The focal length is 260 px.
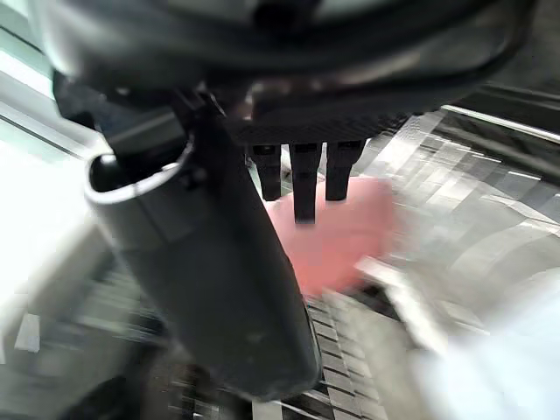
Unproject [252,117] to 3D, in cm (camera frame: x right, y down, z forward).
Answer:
(-0.7, -2.0, 5.6)

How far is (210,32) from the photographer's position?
42 millimetres

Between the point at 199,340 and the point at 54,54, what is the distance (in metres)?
0.063

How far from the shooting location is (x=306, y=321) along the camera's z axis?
8.0 centimetres

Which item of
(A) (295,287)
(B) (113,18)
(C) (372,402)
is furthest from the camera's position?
(C) (372,402)

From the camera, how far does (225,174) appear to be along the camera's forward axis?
0.174ft

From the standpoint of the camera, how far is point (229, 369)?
0.068 m

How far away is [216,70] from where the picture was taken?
0.149 feet

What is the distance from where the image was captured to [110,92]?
0.047 meters

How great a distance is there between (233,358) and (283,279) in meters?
0.023

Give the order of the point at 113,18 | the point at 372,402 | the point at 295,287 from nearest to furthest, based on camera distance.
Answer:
the point at 113,18 → the point at 295,287 → the point at 372,402

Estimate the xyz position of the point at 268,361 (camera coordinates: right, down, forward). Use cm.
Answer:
(-0.4, 3.9, 7.0)

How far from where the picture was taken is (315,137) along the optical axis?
70mm

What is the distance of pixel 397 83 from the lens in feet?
0.167

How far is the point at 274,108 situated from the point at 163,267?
38 millimetres

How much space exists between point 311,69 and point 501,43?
0.041 meters

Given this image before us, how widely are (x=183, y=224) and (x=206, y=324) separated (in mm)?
25

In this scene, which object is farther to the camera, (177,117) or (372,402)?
(372,402)

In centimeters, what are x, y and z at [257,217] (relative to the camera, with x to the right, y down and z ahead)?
(-0.6, 0.1, 6.0)

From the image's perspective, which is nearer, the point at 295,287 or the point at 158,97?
the point at 158,97

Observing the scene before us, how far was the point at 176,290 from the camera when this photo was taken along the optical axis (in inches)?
2.14

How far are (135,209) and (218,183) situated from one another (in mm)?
15
